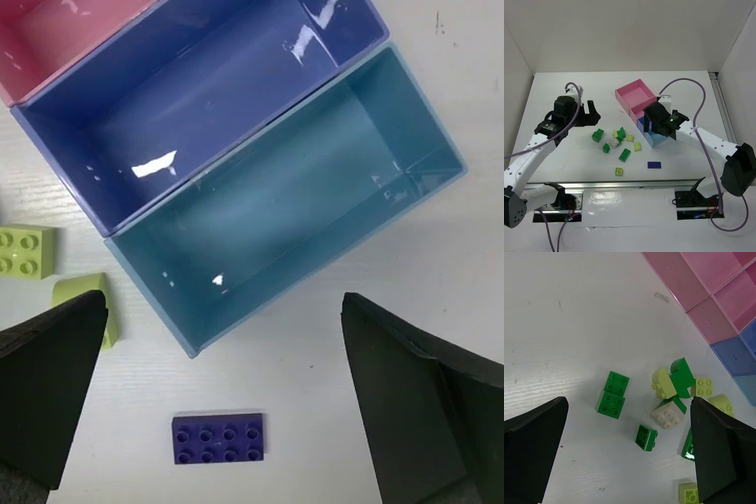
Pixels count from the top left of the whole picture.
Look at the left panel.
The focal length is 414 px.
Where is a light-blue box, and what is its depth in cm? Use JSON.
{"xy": [312, 198], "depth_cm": 26.9}
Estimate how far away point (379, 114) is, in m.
0.247
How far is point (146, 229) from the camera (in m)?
0.269
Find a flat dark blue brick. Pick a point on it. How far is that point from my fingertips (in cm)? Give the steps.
Where the fingertips would meet: pixel (221, 302), depth ≈ 14.9 cm
Flat dark blue brick: pixel (216, 438), depth ≈ 29.1 cm
Forward = object depth - fingertip depth = 29.1 - 14.9 = 14.2 cm
Right of the fingertips ≈ -0.9 cm
Down from the fingertips ≈ 11.5 cm
Distance = sqrt(forward^2 + right^2 + down^2) = sqrt(14.2^2 + (-0.9)^2 + 11.5^2) = 18.3 cm
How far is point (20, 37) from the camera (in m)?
0.251
